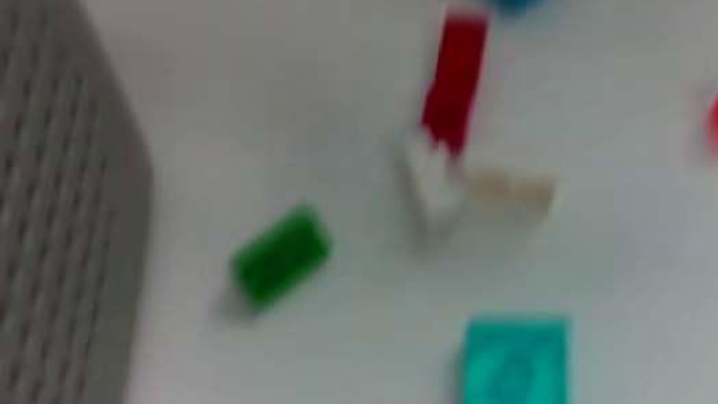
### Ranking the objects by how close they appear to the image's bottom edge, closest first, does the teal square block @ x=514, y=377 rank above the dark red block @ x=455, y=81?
Yes

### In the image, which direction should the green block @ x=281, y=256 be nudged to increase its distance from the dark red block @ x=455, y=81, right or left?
Left

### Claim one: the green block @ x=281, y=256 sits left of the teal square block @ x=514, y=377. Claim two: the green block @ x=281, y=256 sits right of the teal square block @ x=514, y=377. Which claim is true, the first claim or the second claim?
The first claim

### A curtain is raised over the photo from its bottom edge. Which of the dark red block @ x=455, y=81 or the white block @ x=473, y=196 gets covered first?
The white block

